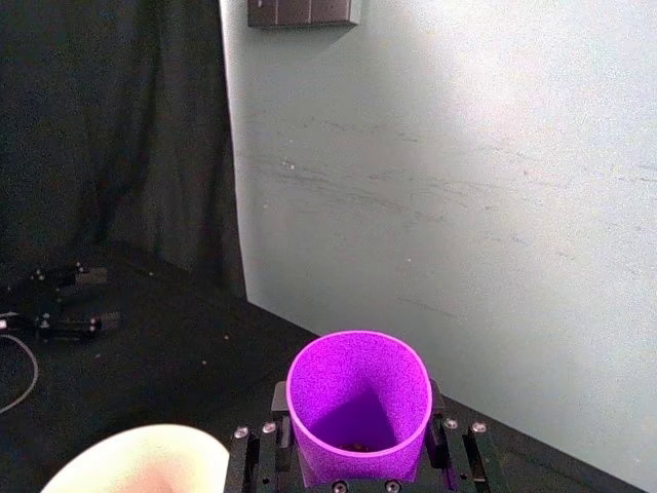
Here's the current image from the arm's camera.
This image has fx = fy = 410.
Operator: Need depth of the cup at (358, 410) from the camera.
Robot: That's 16.7 centimetres.
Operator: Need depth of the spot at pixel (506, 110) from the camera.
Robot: That's 65.2 centimetres.
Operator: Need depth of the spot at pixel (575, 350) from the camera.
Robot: That's 68.6 centimetres.
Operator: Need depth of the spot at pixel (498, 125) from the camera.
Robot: That's 66.6 centimetres.
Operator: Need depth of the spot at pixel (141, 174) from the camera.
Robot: That's 93.4 centimetres.
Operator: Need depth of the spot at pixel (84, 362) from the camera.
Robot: That's 52.2 centimetres.
